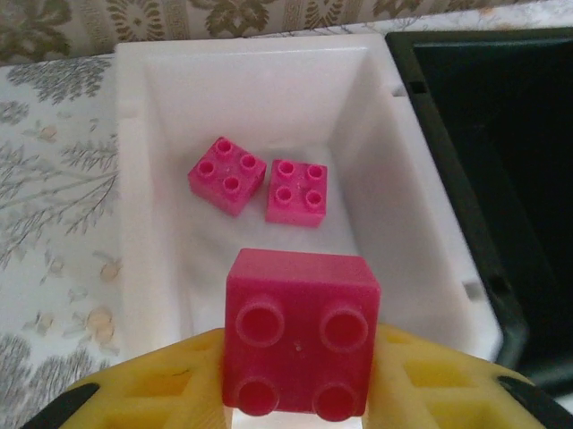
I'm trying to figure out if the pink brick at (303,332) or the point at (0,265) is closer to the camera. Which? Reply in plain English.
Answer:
Measured from the camera, the closer of the pink brick at (303,332) and the point at (0,265) is the pink brick at (303,332).
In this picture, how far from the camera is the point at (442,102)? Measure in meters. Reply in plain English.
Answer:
Measured from the camera, the point at (442,102) is 0.212 m away.
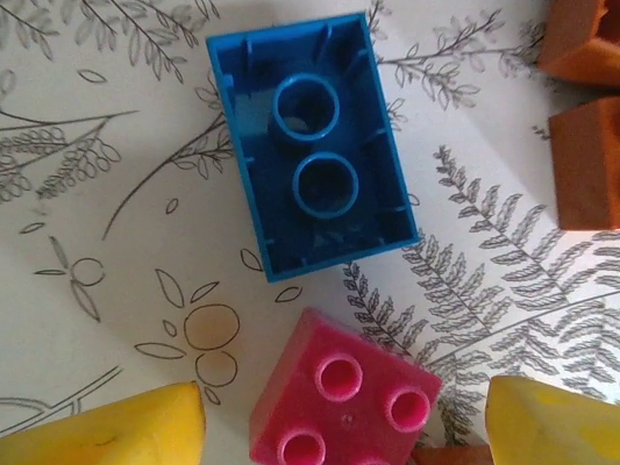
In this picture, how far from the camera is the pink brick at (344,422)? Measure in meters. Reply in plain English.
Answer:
Measured from the camera, the pink brick at (344,422) is 0.091 m away.
